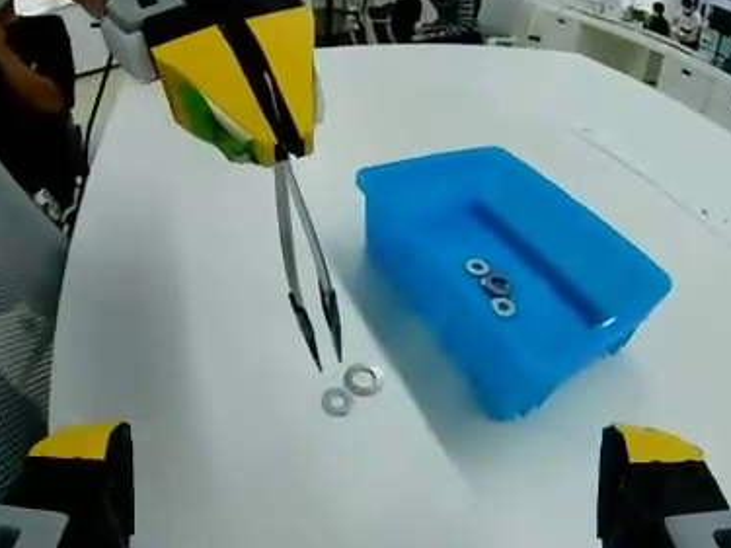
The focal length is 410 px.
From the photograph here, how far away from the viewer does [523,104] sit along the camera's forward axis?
1.728 feet

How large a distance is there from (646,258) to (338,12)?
226.6cm

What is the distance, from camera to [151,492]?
5.69 inches

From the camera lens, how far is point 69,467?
0.069 meters

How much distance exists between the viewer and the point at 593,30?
93.06 inches

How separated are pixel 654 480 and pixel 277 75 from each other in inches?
5.23

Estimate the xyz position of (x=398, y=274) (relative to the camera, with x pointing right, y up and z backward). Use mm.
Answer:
(19, 0, -239)

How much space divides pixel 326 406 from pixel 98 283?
0.174 m

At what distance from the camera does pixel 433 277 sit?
7.91 inches

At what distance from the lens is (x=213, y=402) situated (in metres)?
0.183

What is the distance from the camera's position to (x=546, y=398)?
18.6cm

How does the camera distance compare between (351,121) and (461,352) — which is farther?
(351,121)

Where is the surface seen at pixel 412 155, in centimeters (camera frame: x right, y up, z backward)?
(4.4, 11.3, -37.8)

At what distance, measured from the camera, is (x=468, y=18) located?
1.803 meters

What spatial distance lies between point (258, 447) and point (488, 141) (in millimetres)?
377

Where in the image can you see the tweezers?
(291, 248)

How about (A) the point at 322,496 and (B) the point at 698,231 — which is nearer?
(A) the point at 322,496

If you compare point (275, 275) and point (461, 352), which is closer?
point (461, 352)

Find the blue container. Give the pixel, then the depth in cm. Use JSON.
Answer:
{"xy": [515, 344], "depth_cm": 15.5}
